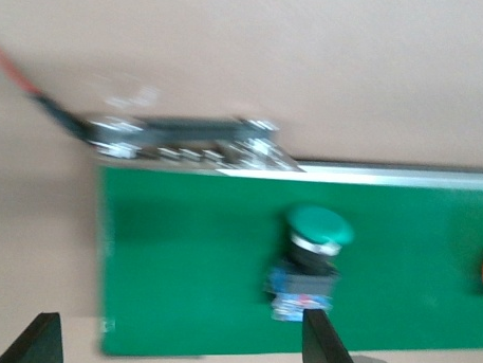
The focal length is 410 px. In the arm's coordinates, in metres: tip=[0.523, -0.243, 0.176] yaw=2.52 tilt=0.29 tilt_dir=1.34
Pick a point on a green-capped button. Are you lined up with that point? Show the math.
Green-capped button: at (308, 261)
Spot straight below the gripper: (175, 199)
Error right in the image ≈ 0.090 m
Error up in the image ≈ -0.047 m
Image right, in the arm's axes = (cos(yaw), sin(yaw)) = (cos(2.52), sin(2.52)) = (-0.813, 0.582)
Image up, in the arm's axes = (-sin(yaw), cos(yaw)) = (-0.582, -0.813)
Move = error right * image right + error up * image up = 0.090 * (-0.813, 0.582) + (-0.047) * (-0.582, -0.813) = (-0.046, 0.091) m
Target = tip + move = (0.523, -0.243) + (-0.046, 0.091) = (0.477, -0.152) m
Length of the move = sqrt((-0.046)^2 + 0.091^2) = 0.102 m
Lined up (within 0.02 m)? 0.102 >= 0.02, so no
